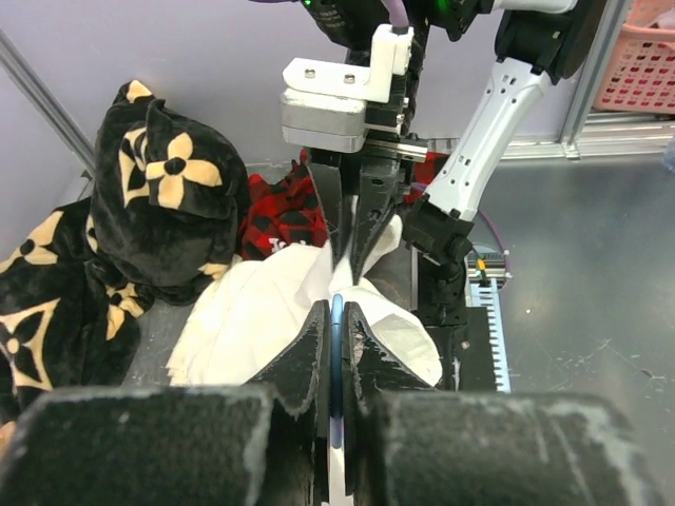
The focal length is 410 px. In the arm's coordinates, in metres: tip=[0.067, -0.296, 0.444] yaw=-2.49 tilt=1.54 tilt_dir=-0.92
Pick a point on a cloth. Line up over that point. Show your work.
Cloth: at (249, 315)
Going straight down, the gripper lands at: (394, 488)
Offset right in the image ≈ -0.176 m
Offset up in the image ≈ 0.202 m
Image right, in the arm's axes = (cos(yaw), sin(yaw)) = (cos(-2.49), sin(-2.49)) = (-0.795, -0.606)
Image up, in the arm's axes = (-sin(yaw), cos(yaw)) = (0.606, -0.795)
Move = offset right × image right + offset up × image up = -0.176 × (-0.795, -0.606) + 0.202 × (0.606, -0.795) = (0.262, -0.054) m
New position = tip + move = (0.067, -0.296) + (0.262, -0.054) = (0.329, -0.350) m
Length of the move = √(0.262² + (-0.054)²) = 0.268 m
Already lined up (within 0.02 m)? 0.268 ≥ 0.02, so no
